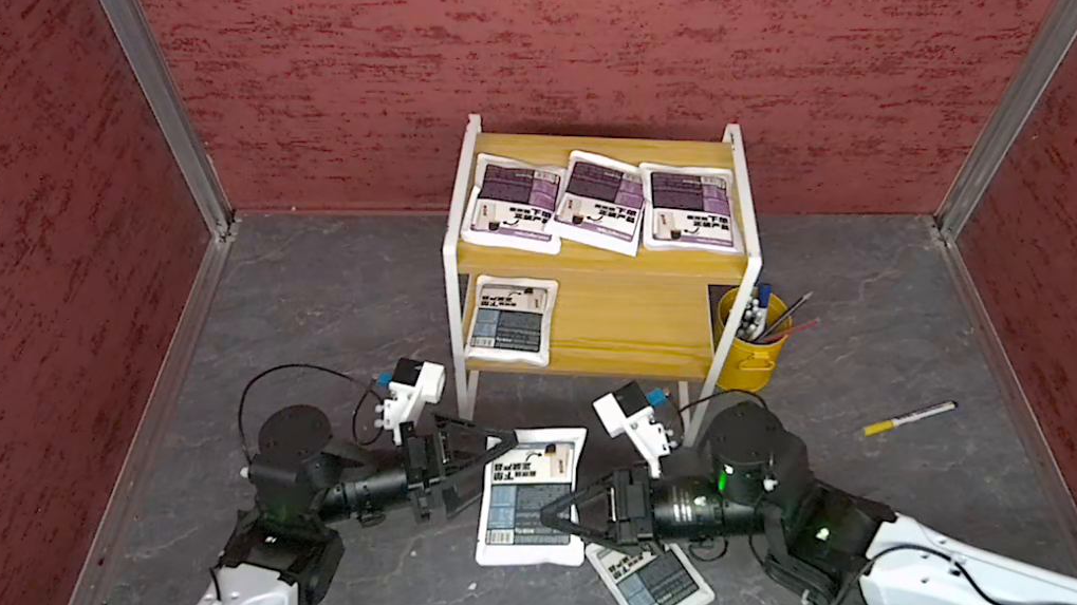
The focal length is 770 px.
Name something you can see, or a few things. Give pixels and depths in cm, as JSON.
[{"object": "yellow pen cup", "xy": [762, 320], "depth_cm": 98.3}]
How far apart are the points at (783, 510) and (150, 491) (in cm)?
76.6
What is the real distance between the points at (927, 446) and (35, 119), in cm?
112.6
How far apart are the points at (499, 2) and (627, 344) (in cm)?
46.8
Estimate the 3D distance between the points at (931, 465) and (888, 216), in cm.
44.1
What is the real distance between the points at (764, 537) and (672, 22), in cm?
67.3
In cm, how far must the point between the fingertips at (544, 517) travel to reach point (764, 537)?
19.4
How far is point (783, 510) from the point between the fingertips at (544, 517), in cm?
21.2
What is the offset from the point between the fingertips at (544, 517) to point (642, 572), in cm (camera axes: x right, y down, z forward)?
10.8, 11.6, 17.9
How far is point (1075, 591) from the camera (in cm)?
48.3
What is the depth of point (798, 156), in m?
1.18
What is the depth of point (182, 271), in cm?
116.6
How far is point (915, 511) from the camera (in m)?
0.93
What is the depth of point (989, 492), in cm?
94.6
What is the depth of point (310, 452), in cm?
60.8
